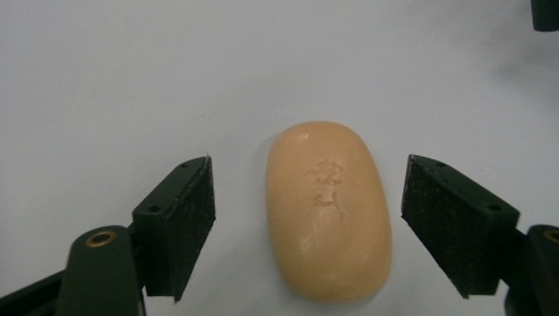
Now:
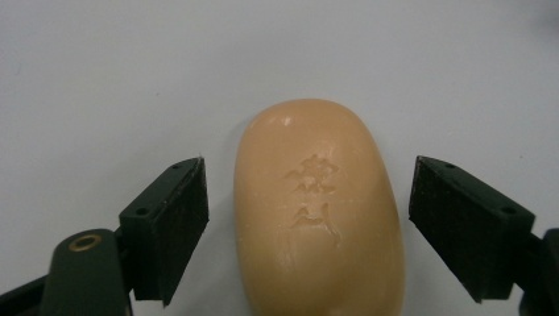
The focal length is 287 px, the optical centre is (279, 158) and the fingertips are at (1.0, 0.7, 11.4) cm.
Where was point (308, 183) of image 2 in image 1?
[322, 178]
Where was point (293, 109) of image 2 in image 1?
[309, 128]
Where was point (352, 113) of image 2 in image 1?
[354, 132]
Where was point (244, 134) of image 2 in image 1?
[273, 145]
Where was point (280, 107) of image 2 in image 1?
[299, 126]
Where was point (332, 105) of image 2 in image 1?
[339, 126]
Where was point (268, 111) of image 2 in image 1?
[290, 129]
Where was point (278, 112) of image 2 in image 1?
[299, 130]
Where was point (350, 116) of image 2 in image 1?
[352, 134]
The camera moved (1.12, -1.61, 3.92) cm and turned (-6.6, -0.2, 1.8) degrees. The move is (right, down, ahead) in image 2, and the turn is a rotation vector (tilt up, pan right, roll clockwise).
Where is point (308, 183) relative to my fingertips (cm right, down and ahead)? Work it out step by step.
Match in image 1: (322, 178)
Lens distortion: small
Without the rotation = (322, 178) rotated by (6.6, 0.2, -1.8) degrees = (323, 144)
Shift in y = 144 - 183 = -39 px
Pixels from centre = 144 - 158 = -14 px
Depth = (focal length · move down - pixels from centre · move ahead) / shift = (287 · (-1.61) - (-14) · 3.92) / (-39) = (-462.07 - (-54.88)) / (-39) = -407.19 / (-39) = 10.4 cm
Right of the camera = (x - centre x) · depth / focal length = (308 - 279) · 10.4 / 287 = 1.1 cm
Down from the camera = (y - centre y) · depth / focal length = (183 - 158) · 10.4 / 287 = 0.9 cm
Offset = (right, down, depth) - fingertips = (1.1, 0.9, 10.4) - (1.0, 0.7, 11.4) = (0.1, 0.2, -1.0) cm
Between the fingers? yes
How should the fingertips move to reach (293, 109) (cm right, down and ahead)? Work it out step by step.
Match in image 1: (309, 128)
Lens distortion: small
Without the rotation = (309, 128) rotated by (6.6, 0.2, -1.8) degrees = (309, 93)
Shift in x = 309 - 293 = 16 px
Pixels from centre = 309 - 279 = 30 px
Depth = (focal length · move right - pixels from centre · move ahead) / shift = (287 · 1.12 - 30 · 3.92) / 16 = (321.44 - 117.6) / 16 = 203.84 / 16 = 12.7 cm
Right of the camera = (x - centre x) · depth / focal length = (293 - 279) · 12.7 / 287 = 0.6 cm
Down from the camera = (y - centre y) · depth / focal length = (109 - 158) · 12.7 / 287 = -2.2 cm
Offset = (right, down, depth) - fingertips = (0.6, -2.2, 12.7) - (1.0, 0.7, 11.4) = (-0.4, -2.9, 1.3) cm
Between the fingers? no
